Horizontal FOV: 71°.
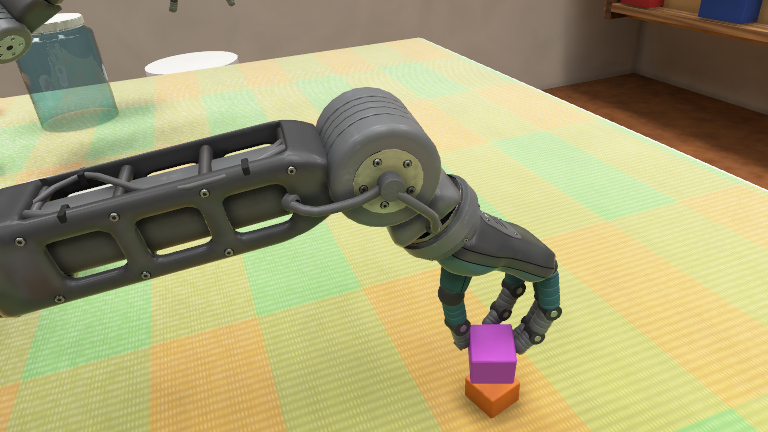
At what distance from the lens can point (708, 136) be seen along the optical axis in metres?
3.00

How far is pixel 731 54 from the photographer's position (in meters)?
3.34

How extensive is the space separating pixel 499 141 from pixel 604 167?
0.707 feet

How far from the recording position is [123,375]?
592mm

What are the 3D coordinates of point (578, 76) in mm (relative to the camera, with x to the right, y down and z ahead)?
(1419, -1017, 3952)

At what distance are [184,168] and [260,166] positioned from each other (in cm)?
5.7

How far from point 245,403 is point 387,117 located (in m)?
0.37

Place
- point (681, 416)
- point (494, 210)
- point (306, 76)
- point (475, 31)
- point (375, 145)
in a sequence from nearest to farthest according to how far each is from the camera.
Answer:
point (375, 145)
point (681, 416)
point (494, 210)
point (306, 76)
point (475, 31)

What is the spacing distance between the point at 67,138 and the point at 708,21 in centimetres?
277.8

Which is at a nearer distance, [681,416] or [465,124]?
[681,416]

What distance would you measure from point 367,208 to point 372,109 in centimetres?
6.0

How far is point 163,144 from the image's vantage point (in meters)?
1.20

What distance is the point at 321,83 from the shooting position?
1538 mm

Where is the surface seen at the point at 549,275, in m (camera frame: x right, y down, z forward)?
(0.128, 0.046, 0.418)

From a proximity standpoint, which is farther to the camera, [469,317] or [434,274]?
[434,274]

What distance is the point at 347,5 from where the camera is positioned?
10.354ft

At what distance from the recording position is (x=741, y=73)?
10.856ft

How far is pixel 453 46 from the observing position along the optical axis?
350.3 centimetres

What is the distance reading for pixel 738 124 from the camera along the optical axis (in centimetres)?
312.0

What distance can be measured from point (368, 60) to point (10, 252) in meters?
1.54

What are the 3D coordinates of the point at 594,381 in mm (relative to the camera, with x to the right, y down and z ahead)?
(211, 166, 543)

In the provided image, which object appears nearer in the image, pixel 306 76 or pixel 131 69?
pixel 306 76

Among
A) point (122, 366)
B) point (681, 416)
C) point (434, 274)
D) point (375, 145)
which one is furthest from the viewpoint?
point (434, 274)
